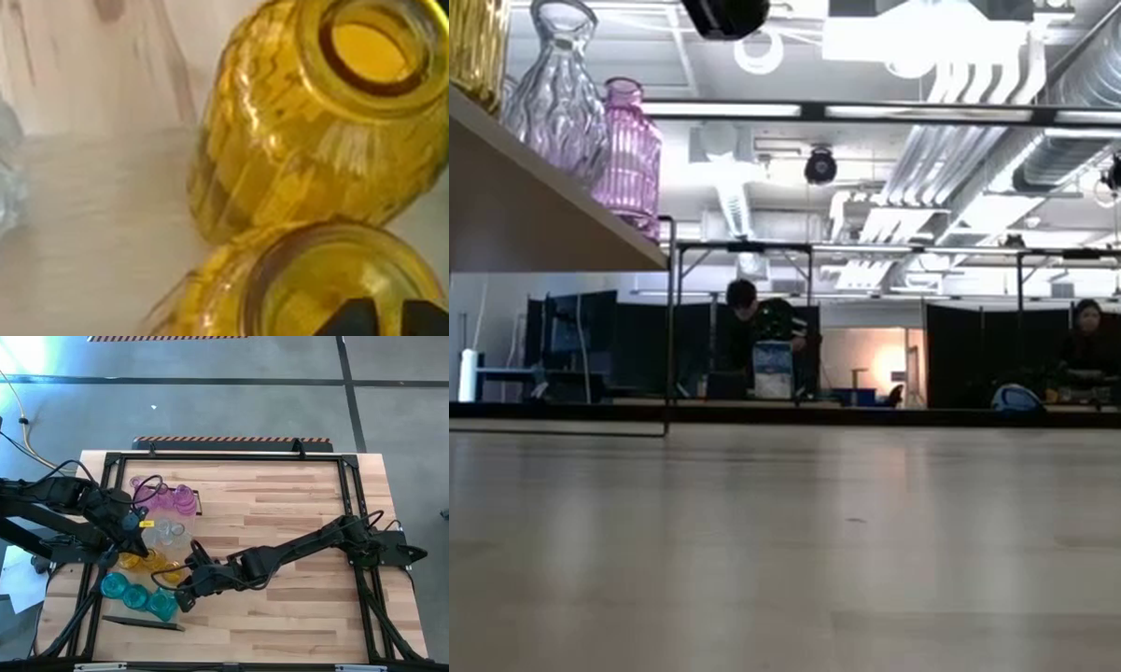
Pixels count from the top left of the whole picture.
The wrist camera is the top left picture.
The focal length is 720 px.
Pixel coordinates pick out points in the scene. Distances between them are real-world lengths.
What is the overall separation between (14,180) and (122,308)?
2.24 inches

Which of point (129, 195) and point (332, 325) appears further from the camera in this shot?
point (129, 195)

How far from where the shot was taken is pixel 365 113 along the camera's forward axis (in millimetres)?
153

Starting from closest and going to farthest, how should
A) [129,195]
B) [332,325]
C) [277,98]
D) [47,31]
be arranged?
[332,325]
[277,98]
[129,195]
[47,31]

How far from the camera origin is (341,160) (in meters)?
0.158

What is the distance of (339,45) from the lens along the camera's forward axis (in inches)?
6.25

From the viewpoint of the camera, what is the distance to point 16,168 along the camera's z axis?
0.182m

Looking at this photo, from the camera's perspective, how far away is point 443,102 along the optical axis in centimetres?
15.9

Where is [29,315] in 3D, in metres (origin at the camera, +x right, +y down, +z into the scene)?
(-0.055, 0.042, 0.213)

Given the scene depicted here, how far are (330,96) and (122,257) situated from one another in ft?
0.322

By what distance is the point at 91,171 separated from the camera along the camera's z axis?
23.1 centimetres

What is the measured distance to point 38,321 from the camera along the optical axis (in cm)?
21.3

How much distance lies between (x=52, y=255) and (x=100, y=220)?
0.058 feet

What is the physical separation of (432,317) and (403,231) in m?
0.150

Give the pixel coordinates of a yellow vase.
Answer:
(264, 335)

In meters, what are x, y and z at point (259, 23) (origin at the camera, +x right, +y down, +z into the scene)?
(0.009, -0.033, 0.167)

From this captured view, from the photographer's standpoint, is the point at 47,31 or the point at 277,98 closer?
the point at 277,98

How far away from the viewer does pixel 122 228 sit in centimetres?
22.7
